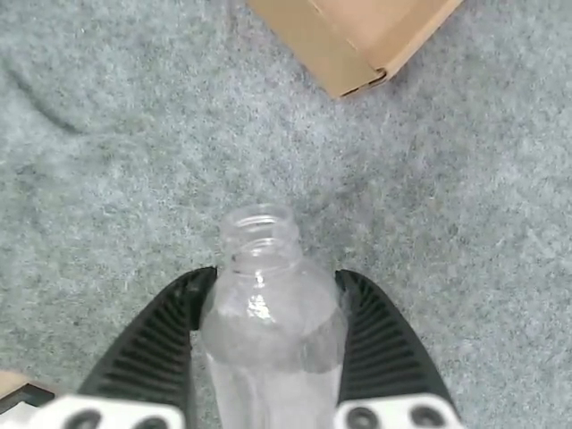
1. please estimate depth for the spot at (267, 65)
Its depth is about 20.2 centimetres.
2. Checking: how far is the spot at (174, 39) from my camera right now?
Roughly 19.0 centimetres from the viewpoint.
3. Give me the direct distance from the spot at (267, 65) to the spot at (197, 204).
Just about 7.8 centimetres.
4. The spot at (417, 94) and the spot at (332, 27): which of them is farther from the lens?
I think the spot at (417, 94).
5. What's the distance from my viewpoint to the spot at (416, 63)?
That's 22.3 centimetres.
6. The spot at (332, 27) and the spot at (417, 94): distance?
Roughly 8.4 centimetres.
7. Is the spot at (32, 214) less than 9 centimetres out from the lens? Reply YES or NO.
NO.
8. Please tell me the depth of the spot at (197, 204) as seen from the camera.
Around 19.9 centimetres.
